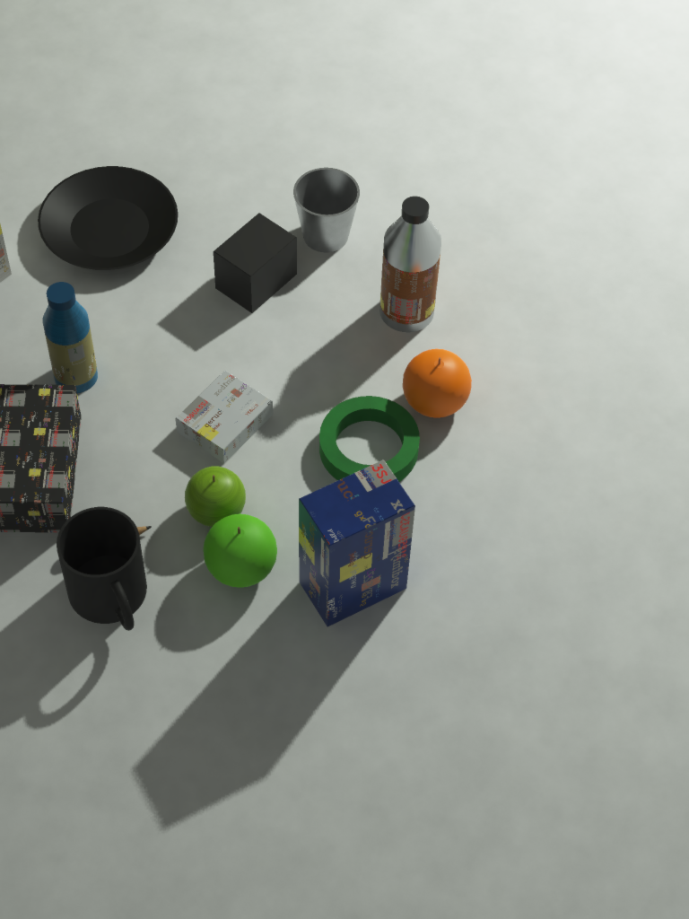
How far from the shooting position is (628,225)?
6.704 feet

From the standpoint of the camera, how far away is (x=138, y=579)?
169.0 centimetres

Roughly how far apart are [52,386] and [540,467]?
54.7 centimetres

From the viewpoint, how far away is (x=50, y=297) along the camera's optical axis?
176.8cm

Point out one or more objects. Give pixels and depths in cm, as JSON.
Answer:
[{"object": "box", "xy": [255, 262], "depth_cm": 190.8}]

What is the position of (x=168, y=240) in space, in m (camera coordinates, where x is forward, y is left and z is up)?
(1.984, 0.212, 0.264)

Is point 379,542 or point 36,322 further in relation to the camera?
point 36,322

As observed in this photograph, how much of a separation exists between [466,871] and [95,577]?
1.511 ft

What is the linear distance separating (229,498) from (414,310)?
13.28 inches

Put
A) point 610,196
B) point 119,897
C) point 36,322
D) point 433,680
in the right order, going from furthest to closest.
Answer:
point 610,196 → point 36,322 → point 433,680 → point 119,897

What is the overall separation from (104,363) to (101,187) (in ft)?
0.88

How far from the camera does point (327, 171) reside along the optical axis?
1.98m

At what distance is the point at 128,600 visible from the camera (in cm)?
169.8

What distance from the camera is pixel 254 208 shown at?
2.05m

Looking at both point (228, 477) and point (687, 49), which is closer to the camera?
point (228, 477)

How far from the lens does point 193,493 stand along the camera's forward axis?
1748 mm

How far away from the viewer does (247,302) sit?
1.94 meters

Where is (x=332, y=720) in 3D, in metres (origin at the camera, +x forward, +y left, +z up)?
(1.662, 0.012, -0.262)
